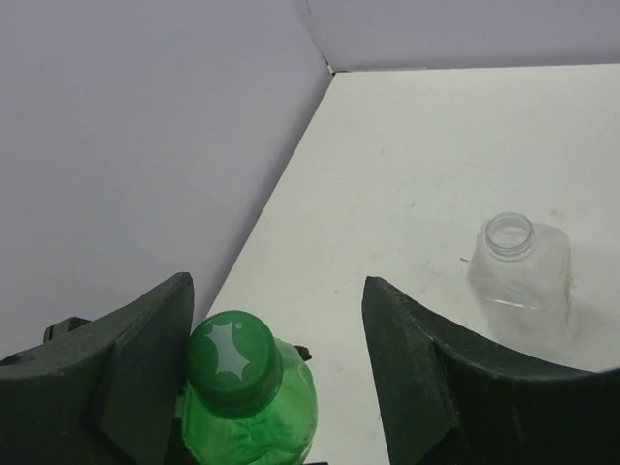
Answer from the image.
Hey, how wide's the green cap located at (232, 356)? A gripper closing on the green cap located at (232, 356) needs an opening of about 0.028m.
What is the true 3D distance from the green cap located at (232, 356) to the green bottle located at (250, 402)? The 3D distance between the green cap located at (232, 356) and the green bottle located at (250, 402) comes to 0.015m.
